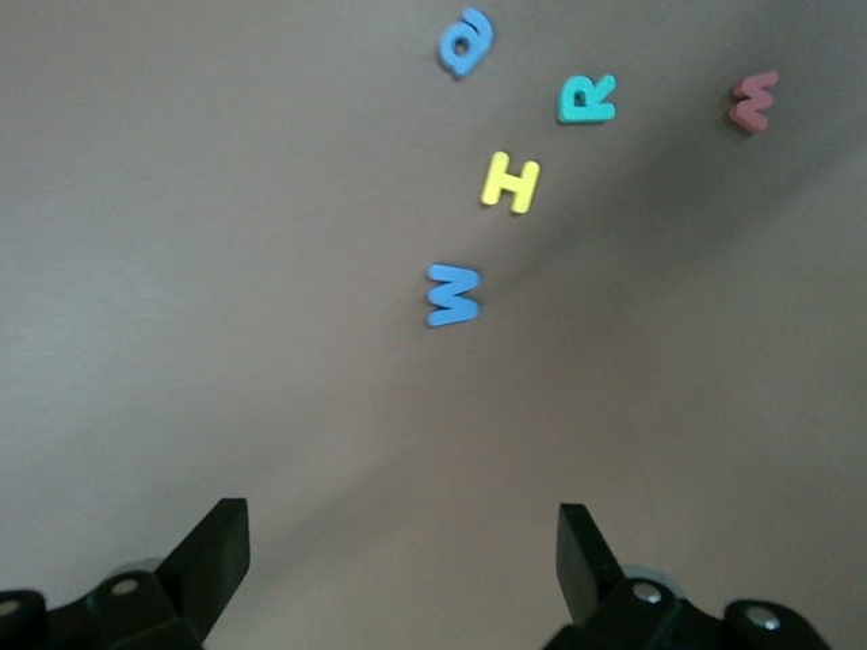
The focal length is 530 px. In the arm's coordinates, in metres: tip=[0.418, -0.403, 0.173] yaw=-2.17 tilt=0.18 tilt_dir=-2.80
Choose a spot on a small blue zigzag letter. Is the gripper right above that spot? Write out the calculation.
Small blue zigzag letter: at (458, 310)
Going straight down, the gripper lands at: (381, 375)
Offset right in the image ≈ 0.049 m
Offset up in the image ≈ 0.041 m
Image right, in the arm's axes = (cos(yaw), sin(yaw)) = (cos(-2.17), sin(-2.17)) = (-0.564, -0.826)
Image up, in the arm's axes = (-sin(yaw), cos(yaw)) = (0.826, -0.564)
Move = offset right · image right + offset up · image up = 0.049 · (-0.564, -0.826) + 0.041 · (0.826, -0.564) = (0.006, -0.064) m
Goal = tip + move = (0.418, -0.403) + (0.006, -0.064) = (0.424, -0.467) m
Distance to move = √(0.006² + (-0.064)²) = 0.064 m
Lined up (within 0.02 m)? 0.064 ≥ 0.02, so no
